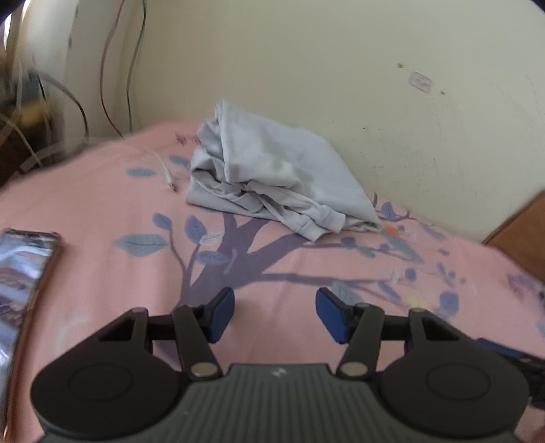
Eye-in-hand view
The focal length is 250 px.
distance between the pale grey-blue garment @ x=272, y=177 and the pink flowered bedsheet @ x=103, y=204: 0.165m
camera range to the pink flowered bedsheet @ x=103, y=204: 0.197m
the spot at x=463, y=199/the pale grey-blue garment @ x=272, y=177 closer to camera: the pale grey-blue garment @ x=272, y=177
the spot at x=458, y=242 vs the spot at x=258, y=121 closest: the spot at x=258, y=121
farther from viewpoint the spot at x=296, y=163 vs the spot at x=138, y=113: the spot at x=138, y=113
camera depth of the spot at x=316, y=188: 0.278m
